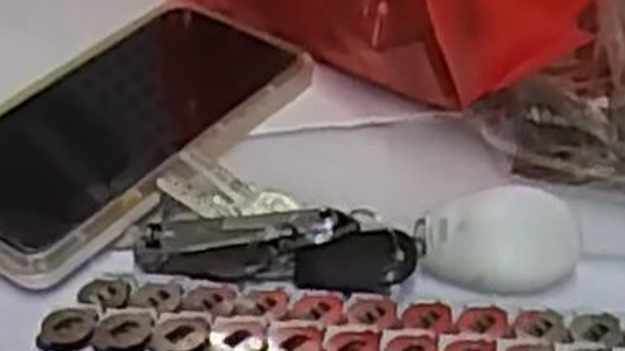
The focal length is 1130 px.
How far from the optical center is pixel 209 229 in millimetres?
400

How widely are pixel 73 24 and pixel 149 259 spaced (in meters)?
0.26

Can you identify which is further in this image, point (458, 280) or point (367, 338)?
point (458, 280)

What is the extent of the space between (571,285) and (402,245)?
0.198 ft

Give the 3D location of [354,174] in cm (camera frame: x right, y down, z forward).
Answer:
(1.7, 0.0, 45.7)

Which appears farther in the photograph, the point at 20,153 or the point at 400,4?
the point at 20,153

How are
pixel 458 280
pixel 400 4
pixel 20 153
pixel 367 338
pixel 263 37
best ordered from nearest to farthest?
pixel 367 338
pixel 458 280
pixel 400 4
pixel 263 37
pixel 20 153

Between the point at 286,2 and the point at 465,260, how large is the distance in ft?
0.45

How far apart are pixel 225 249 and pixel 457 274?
0.267ft

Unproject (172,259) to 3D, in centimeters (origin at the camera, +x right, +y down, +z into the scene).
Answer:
(-4.9, 3.0, 39.5)

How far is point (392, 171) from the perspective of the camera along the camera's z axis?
45.5 cm

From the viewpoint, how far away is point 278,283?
15.10 inches

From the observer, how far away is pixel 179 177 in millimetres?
413

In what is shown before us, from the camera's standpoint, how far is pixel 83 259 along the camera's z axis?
0.40 m

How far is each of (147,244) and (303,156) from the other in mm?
86

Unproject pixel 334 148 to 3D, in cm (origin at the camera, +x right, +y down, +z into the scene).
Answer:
(0.9, -1.1, 46.0)

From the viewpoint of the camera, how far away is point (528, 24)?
1.284ft

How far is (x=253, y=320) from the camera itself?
1.183ft

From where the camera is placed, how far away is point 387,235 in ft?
1.31

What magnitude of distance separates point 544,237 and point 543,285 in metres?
0.02

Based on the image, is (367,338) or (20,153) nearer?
(367,338)

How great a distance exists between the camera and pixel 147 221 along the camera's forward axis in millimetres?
409

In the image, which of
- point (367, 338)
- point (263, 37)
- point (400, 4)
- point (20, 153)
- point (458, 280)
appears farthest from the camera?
point (20, 153)
